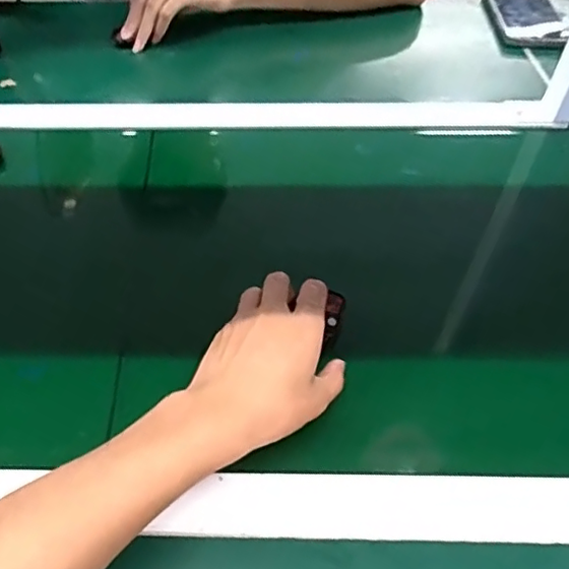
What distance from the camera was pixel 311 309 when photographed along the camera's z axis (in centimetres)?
39.4

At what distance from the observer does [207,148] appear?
2.199 ft

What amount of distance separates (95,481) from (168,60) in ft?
2.091

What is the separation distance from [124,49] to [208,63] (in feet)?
0.353

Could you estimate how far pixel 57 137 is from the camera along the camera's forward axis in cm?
79.8

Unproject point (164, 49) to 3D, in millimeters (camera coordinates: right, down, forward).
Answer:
(-157, -285, 782)

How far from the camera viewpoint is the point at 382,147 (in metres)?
0.647

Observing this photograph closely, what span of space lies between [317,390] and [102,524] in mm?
166

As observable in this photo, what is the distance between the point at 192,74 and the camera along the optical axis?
0.801 m

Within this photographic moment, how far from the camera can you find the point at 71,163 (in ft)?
2.722

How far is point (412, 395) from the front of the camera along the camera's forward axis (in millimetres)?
432

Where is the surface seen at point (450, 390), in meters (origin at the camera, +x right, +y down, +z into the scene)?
(0.114, 0.080, 0.439)

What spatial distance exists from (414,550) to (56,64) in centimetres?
70.8

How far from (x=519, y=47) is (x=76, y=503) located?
0.784 meters

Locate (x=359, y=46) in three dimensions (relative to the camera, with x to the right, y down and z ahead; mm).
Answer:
(91, -310, 880)

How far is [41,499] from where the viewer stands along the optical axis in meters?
0.251

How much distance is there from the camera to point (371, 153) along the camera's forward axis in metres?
0.648
